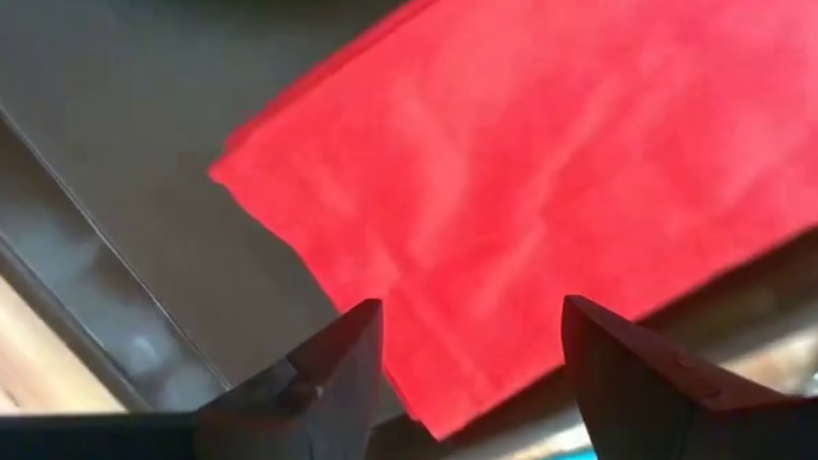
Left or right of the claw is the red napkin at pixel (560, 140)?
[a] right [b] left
[a]
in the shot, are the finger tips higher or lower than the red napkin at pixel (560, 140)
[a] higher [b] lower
[b]
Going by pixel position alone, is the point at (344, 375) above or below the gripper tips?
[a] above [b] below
[b]
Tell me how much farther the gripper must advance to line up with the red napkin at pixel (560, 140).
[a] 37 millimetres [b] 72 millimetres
[a]
